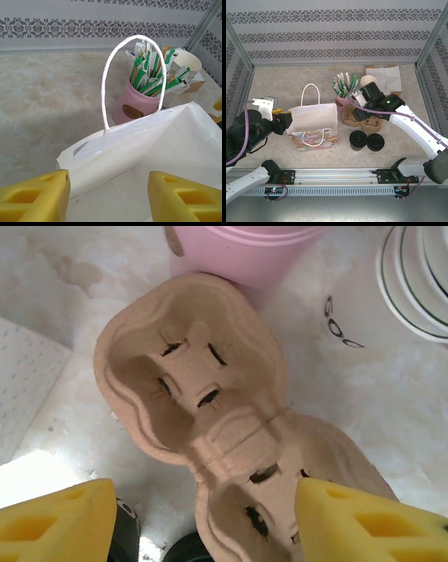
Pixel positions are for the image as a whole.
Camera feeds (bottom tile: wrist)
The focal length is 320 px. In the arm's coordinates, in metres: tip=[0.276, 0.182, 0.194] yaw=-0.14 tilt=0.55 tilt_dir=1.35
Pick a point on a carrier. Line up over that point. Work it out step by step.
Carrier: pixel (188, 388)
Where the gripper would land: (195, 449)
Gap right in the image ~ -0.004 m
Gap up in the image ~ 0.039 m
Image right, in the arm's axes = (cos(yaw), sin(yaw)) = (cos(-0.14), sin(-0.14)) = (0.990, -0.140)
Image up, in the arm's axes = (-sin(yaw), cos(yaw)) = (0.140, 0.990)
Move = gap right * image right + gap up * image up = -0.004 * (0.990, -0.140) + 0.039 * (0.140, 0.990) = (0.002, 0.039) m
New position = tip + move = (0.276, 0.182) + (0.002, 0.039) = (0.278, 0.221) m
Length of the move = sqrt(0.002**2 + 0.039**2) = 0.039 m
Lined up already (within 0.02 m)? 0.039 >= 0.02, so no
